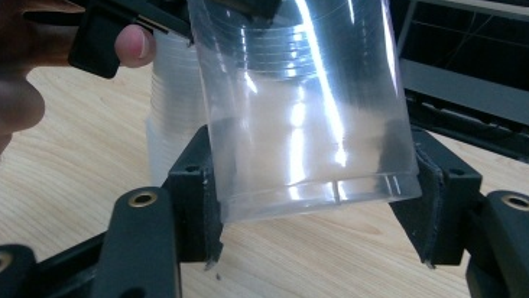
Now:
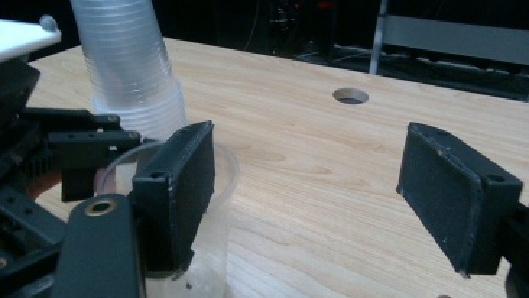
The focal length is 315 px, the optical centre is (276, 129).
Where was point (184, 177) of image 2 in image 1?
on the gripper
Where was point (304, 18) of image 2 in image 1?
hidden
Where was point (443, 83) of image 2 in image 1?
[446, 131]
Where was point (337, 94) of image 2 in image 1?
hidden
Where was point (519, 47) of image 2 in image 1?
[526, 107]
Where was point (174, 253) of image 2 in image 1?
on the gripper
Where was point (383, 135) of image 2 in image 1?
hidden
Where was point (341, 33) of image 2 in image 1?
hidden
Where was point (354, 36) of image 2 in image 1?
hidden
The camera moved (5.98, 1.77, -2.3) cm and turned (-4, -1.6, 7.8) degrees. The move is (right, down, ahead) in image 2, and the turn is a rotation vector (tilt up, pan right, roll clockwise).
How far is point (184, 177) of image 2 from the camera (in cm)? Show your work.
In image 1: it moves with the camera, so can't triangulate
Estimated depth ≈ 7.4 cm
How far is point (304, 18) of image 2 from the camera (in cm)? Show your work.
In image 1: hidden, so can't triangulate
Estimated depth ≈ 204.1 cm
